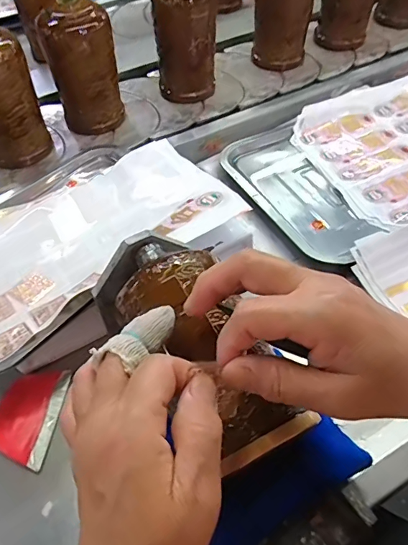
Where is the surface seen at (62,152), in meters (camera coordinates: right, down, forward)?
(-0.203, -0.171, 0.627)

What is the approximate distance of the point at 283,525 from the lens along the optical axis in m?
0.319

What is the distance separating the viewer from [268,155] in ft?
2.100

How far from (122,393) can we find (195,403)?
36 mm

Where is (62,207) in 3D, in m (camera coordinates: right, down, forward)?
(-0.166, -0.076, 0.513)

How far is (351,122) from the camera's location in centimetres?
68.3

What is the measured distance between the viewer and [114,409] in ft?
0.674

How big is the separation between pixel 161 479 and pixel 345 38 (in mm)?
849

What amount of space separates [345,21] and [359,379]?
786 mm

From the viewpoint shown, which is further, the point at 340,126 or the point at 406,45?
the point at 406,45

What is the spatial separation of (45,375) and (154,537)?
27.0cm

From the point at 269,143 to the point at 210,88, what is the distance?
16.0 cm

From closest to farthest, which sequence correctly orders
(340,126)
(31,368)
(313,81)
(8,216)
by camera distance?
1. (31,368)
2. (8,216)
3. (340,126)
4. (313,81)

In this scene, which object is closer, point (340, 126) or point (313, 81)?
point (340, 126)

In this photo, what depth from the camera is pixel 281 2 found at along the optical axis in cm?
70.9

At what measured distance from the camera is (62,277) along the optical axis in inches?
17.03

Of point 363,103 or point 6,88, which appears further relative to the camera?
point 363,103

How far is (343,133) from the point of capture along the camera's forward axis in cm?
66.1

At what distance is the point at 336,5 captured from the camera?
0.779 metres

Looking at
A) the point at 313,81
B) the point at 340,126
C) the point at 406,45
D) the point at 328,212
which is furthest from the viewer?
the point at 406,45

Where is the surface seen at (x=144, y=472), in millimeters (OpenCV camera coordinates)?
(-26, 85, 184)

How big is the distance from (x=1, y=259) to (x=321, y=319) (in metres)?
0.374

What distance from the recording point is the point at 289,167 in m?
0.626
